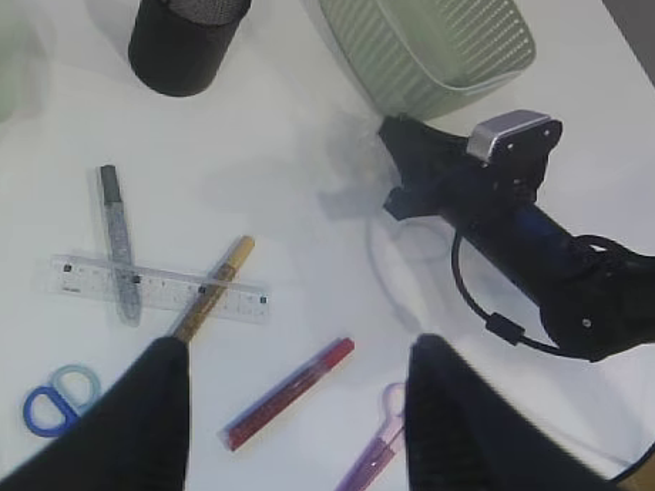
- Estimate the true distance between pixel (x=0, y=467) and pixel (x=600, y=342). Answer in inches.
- About 15.7 in.
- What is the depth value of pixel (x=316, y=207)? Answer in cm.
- About 62.3 cm.
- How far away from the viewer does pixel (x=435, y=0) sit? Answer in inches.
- About 29.6 in.
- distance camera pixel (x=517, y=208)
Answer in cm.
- About 51.1 cm.
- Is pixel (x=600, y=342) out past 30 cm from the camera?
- Yes.
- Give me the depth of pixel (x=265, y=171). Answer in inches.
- About 24.2 in.
